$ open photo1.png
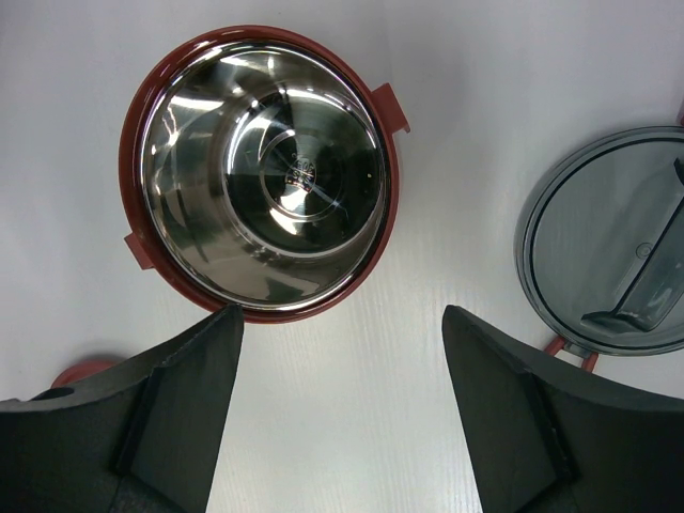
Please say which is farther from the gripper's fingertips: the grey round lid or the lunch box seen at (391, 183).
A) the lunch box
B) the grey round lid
B)
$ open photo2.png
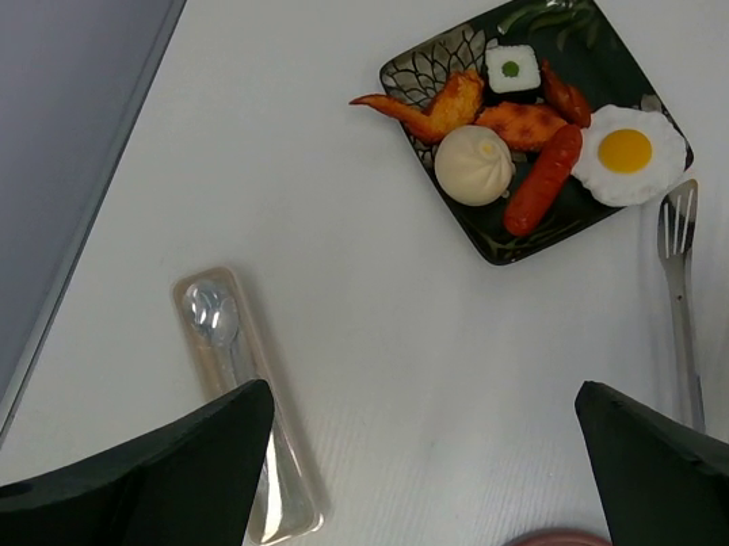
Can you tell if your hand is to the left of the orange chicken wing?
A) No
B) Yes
B)
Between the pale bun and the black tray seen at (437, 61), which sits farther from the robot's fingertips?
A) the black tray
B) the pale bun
A)
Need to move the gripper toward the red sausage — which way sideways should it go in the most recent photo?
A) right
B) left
A)
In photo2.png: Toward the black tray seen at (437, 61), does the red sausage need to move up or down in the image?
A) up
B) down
A)
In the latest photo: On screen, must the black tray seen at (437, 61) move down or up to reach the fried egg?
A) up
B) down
B)
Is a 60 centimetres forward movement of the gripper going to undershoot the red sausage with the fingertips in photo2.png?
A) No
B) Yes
A)
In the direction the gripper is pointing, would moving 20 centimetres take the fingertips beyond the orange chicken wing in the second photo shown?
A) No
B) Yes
A)
